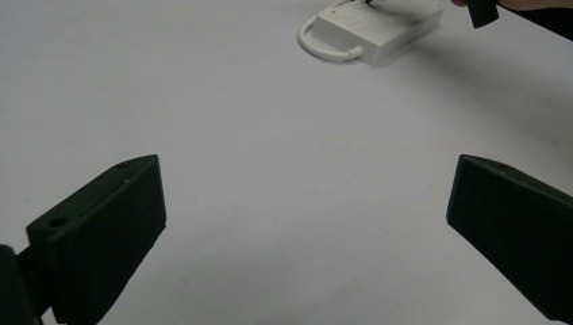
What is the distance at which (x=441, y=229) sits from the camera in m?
0.19

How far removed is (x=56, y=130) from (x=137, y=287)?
12.8cm

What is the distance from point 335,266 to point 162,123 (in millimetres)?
155

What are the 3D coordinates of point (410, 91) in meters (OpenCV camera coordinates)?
(0.126, -0.073, 0.300)

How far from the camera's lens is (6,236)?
0.15 meters

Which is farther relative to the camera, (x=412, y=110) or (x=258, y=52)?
(x=258, y=52)

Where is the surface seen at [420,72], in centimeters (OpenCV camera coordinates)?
(15.3, -10.3, 33.2)

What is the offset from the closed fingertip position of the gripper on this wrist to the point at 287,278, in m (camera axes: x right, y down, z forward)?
(-0.010, 0.059, 0.042)

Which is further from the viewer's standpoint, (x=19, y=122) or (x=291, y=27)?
(x=291, y=27)

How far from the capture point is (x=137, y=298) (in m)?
0.14

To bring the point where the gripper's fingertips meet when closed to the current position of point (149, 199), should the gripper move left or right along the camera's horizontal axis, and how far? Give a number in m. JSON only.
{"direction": "left", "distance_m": 0.048}

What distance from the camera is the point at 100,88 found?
0.23m

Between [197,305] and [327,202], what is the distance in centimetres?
9.6

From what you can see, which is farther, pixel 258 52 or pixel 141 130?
pixel 258 52

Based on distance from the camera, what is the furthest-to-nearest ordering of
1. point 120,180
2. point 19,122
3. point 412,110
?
1. point 412,110
2. point 19,122
3. point 120,180

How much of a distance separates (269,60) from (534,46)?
42.9cm

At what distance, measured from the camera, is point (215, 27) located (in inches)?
12.83

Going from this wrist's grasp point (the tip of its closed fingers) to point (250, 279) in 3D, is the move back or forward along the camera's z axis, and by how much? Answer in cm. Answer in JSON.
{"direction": "forward", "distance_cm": 3.9}

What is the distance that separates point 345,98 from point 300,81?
4.5cm

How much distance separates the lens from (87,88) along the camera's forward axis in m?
0.23

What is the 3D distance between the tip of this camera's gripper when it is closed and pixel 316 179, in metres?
0.09

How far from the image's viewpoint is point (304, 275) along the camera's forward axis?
0.514 feet

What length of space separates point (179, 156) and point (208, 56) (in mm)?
132

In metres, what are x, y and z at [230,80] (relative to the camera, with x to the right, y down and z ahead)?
(-0.050, -0.074, 0.263)

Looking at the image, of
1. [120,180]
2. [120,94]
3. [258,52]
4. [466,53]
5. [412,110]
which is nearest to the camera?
[120,180]

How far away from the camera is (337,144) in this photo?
0.23 meters

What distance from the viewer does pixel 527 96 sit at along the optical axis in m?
0.33
